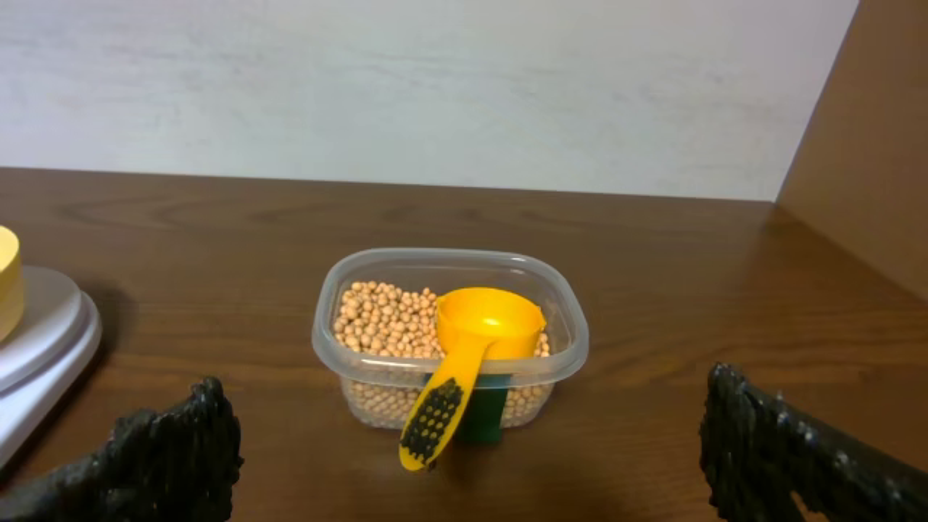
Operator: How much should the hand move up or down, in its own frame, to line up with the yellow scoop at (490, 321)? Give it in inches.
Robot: down by 3.6 inches
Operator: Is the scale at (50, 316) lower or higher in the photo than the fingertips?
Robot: higher
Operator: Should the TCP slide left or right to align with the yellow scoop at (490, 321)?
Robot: right
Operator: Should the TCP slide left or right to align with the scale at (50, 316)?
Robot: left
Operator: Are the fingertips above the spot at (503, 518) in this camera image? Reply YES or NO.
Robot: YES
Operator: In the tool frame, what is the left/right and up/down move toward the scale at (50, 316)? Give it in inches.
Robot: left by 10.1 inches, down by 3.3 inches
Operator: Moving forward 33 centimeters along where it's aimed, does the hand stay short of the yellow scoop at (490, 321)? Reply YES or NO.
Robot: NO
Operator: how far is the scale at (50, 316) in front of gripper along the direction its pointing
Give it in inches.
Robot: about 6.9 inches
